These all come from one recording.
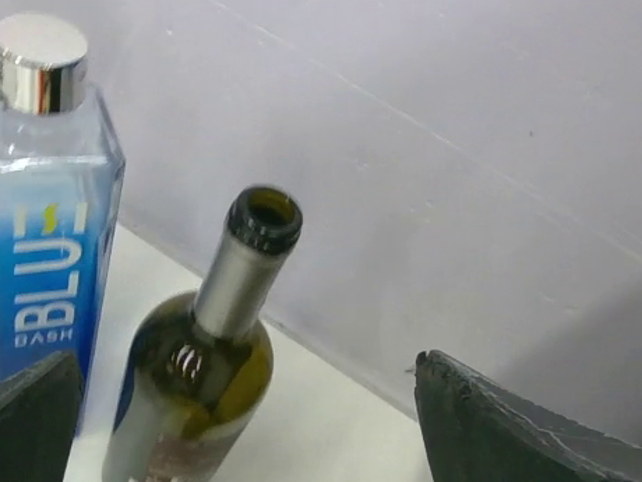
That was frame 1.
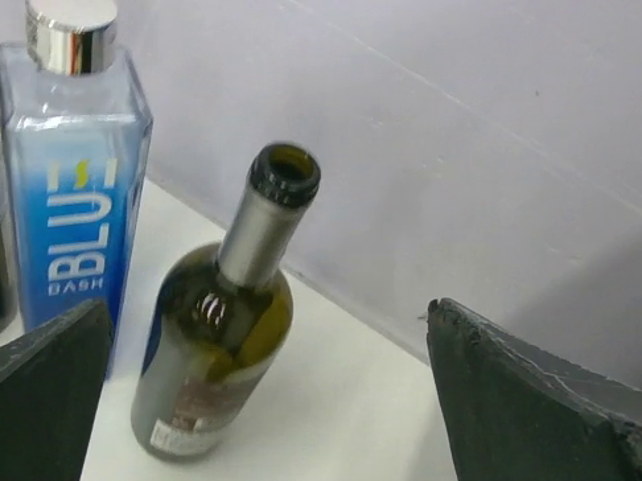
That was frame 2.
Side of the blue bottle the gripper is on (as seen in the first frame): right
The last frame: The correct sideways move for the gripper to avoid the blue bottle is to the right.
